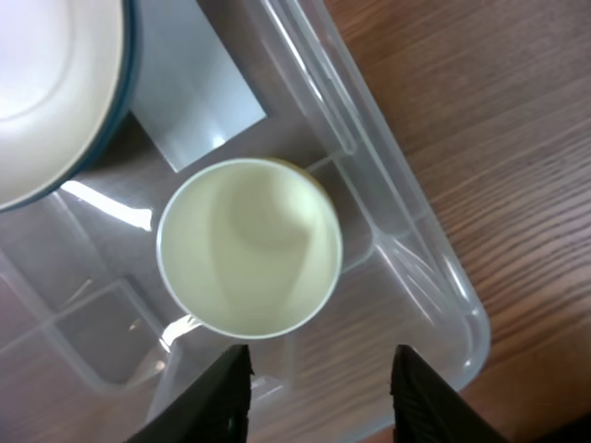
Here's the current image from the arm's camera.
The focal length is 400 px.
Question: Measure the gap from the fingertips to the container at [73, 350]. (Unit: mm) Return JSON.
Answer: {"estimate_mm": 280}

